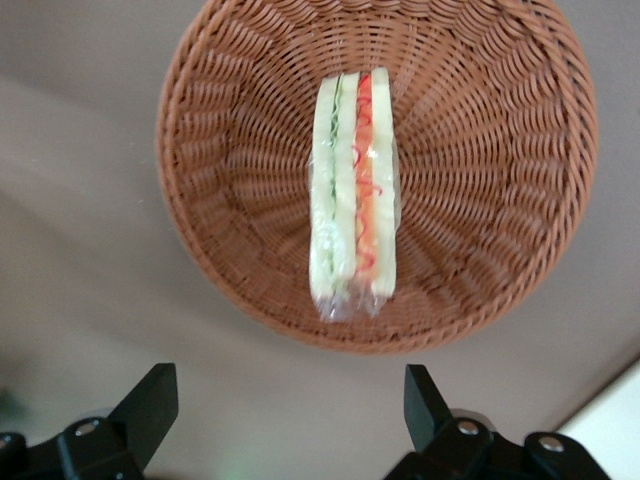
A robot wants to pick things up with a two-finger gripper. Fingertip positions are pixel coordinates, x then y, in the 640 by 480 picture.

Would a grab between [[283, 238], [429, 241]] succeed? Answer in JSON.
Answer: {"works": true}

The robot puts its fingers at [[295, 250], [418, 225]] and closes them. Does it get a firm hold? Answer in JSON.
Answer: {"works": true}

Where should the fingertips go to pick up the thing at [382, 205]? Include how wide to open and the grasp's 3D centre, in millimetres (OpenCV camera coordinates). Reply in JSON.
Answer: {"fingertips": [[296, 234], [414, 240]], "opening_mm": 71, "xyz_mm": [19, -5, 235]}

